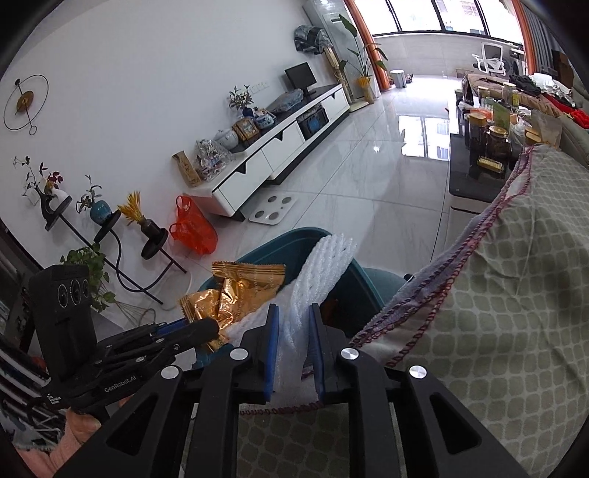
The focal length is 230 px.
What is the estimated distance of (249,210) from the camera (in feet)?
5.37

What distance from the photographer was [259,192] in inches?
68.96

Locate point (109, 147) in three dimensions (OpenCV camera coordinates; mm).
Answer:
(-1140, -666, 964)

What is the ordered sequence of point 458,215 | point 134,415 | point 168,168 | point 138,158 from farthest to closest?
point 168,168
point 138,158
point 458,215
point 134,415

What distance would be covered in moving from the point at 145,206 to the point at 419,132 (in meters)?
2.22

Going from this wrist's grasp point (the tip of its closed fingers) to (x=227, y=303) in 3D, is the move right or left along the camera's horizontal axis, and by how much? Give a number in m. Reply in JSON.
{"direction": "left", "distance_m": 0.060}

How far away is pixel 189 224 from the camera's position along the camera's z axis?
135.7cm

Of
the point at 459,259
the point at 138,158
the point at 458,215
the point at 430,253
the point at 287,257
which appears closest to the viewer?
the point at 459,259

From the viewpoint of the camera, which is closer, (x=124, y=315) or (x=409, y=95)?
(x=124, y=315)

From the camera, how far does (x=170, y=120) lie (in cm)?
121.9

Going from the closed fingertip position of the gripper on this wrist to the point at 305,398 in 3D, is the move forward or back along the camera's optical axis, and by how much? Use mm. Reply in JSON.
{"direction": "back", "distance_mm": 32}

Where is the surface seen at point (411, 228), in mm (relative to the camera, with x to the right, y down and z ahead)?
(595, -122, 1002)

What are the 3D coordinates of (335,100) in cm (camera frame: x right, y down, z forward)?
(48.4, -164.6, 198.9)

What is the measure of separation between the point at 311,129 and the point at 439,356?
81.69 inches

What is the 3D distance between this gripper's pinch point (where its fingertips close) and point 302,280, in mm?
22

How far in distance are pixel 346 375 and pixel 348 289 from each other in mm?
187

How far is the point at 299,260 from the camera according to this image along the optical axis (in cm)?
29.9

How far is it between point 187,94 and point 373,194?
4.928 feet

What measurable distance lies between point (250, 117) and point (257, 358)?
1.90 m

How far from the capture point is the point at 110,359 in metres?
0.11

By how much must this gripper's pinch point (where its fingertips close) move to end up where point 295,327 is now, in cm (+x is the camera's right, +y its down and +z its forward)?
(0.2, 0.2, -1.5)

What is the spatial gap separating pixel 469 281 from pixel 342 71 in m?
3.05

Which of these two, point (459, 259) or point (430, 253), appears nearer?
point (459, 259)

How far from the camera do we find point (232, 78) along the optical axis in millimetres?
1445

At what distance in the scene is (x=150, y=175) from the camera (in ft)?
4.05

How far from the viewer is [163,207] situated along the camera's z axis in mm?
1355
